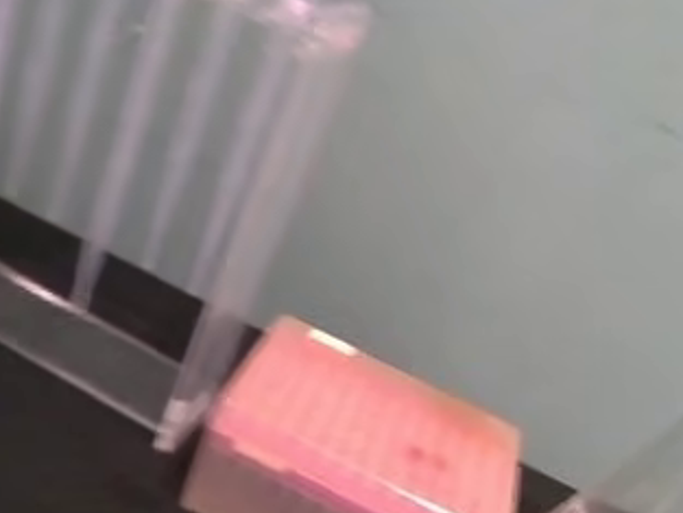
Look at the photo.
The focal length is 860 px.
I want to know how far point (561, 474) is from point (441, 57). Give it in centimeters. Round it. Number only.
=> 39
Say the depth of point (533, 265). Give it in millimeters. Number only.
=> 729
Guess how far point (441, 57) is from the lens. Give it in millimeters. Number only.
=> 683
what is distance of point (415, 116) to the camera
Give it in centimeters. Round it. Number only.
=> 70
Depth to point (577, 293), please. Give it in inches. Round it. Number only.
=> 29
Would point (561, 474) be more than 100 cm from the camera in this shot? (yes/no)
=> No
